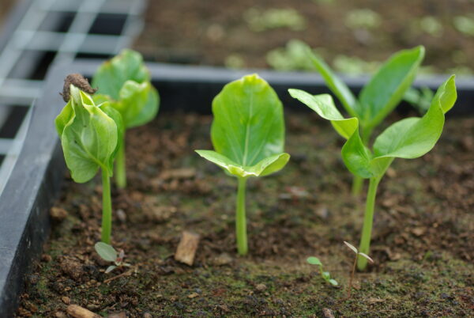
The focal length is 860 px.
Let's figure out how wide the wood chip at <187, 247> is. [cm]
My estimate is 0.6 cm.
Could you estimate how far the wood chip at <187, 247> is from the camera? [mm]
Looks like 282 mm.
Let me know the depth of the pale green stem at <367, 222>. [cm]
26.7 cm from the camera.
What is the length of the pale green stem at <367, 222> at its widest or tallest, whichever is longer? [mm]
It's about 29 mm long.
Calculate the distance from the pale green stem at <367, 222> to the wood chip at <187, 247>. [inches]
Just about 2.3 in.
